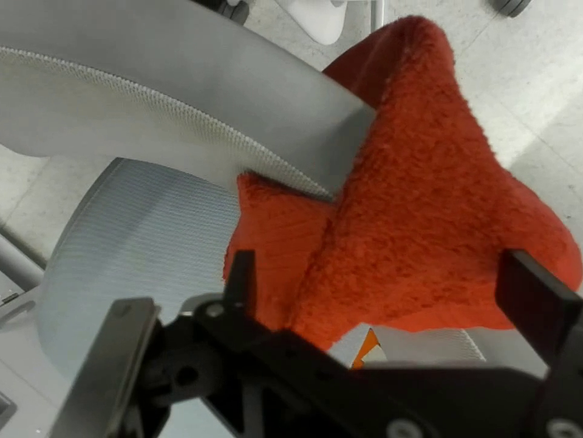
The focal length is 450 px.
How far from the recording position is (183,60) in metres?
0.186

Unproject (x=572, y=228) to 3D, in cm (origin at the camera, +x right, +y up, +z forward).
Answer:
(64.9, -2.2, 101.6)

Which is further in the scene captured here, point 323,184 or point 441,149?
point 323,184

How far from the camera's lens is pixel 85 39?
0.190m

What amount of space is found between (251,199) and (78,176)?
1.014 m

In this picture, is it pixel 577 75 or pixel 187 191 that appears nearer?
pixel 187 191

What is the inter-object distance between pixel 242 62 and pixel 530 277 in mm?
130

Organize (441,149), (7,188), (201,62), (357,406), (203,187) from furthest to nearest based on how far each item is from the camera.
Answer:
1. (7,188)
2. (203,187)
3. (201,62)
4. (441,149)
5. (357,406)

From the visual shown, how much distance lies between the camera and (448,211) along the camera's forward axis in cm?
16.1

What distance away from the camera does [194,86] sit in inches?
7.53

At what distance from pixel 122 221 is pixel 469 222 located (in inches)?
22.89

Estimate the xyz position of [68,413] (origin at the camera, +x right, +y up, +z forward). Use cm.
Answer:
(-4.0, -3.5, 8.2)

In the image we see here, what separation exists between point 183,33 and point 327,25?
0.409 m

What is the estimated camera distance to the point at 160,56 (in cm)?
18.7

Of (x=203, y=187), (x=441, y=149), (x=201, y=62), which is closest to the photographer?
(x=441, y=149)

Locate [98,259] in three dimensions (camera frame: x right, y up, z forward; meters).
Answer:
(-0.287, -0.060, 0.669)

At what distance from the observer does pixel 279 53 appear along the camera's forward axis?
0.564ft

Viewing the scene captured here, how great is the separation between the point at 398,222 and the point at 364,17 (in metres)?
0.891

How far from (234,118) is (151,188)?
47.5 centimetres

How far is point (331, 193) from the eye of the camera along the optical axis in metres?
0.206

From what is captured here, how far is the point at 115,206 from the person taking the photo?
2.122 feet

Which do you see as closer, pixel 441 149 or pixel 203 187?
pixel 441 149

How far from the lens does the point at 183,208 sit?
2.119 feet
